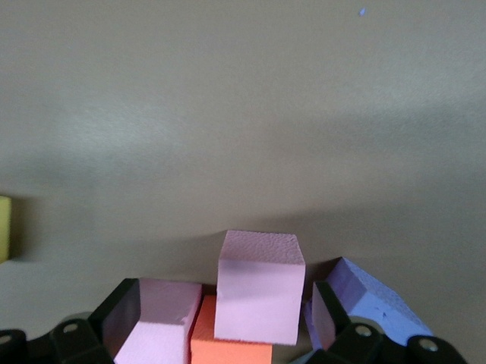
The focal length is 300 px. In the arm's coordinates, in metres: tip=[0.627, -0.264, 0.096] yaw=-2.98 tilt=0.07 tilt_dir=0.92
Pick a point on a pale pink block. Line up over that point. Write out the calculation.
Pale pink block: at (157, 340)
Where the gripper would land: (233, 268)
Gap right in the image ≈ -0.056 m
Gap up in the image ≈ -0.056 m
Image right, in the arm's axes = (cos(yaw), sin(yaw)) = (cos(-2.98), sin(-2.98)) = (-0.987, -0.161)
Image up, in the arm's axes = (-sin(yaw), cos(yaw)) = (0.161, -0.987)
Move = gap right * image right + gap up * image up = -0.056 * (-0.987, -0.161) + (-0.056) * (0.161, -0.987) = (0.046, 0.064) m
Goal = tip + move = (0.627, -0.264) + (0.046, 0.064) = (0.673, -0.200) m
Length of the move = sqrt(0.046^2 + 0.064^2) = 0.079 m
Lined up before the move (within 0.02 m)? 0.079 >= 0.02, so no
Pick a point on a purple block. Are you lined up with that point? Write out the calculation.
Purple block: at (365, 297)
Where the gripper would land: (233, 268)
Gap right in the image ≈ 0.092 m
Gap up in the image ≈ -0.022 m
Image right, in the arm's axes = (cos(yaw), sin(yaw)) = (cos(-2.98), sin(-2.98)) = (-0.987, -0.161)
Image up, in the arm's axes = (-sin(yaw), cos(yaw)) = (0.161, -0.987)
Move = gap right * image right + gap up * image up = 0.092 * (-0.987, -0.161) + (-0.022) * (0.161, -0.987) = (-0.094, 0.007) m
Goal = tip + move = (0.627, -0.264) + (-0.094, 0.007) = (0.533, -0.257) m
Length of the move = sqrt((-0.094)^2 + 0.007^2) = 0.094 m
Lined up (within 0.02 m)? 0.094 >= 0.02, so no
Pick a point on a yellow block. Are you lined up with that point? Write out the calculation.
Yellow block: at (5, 202)
Where the gripper would land: (233, 268)
Gap right in the image ≈ -0.207 m
Gap up in the image ≈ 0.037 m
Image right, in the arm's axes = (cos(yaw), sin(yaw)) = (cos(-2.98), sin(-2.98)) = (-0.987, -0.161)
Image up, in the arm's axes = (-sin(yaw), cos(yaw)) = (0.161, -0.987)
Move = gap right * image right + gap up * image up = -0.207 * (-0.987, -0.161) + 0.037 * (0.161, -0.987) = (0.210, -0.003) m
Goal = tip + move = (0.627, -0.264) + (0.210, -0.003) = (0.837, -0.267) m
Length of the move = sqrt(0.210^2 + (-0.003)^2) = 0.210 m
Lined up (within 0.02 m)? 0.210 >= 0.02, so no
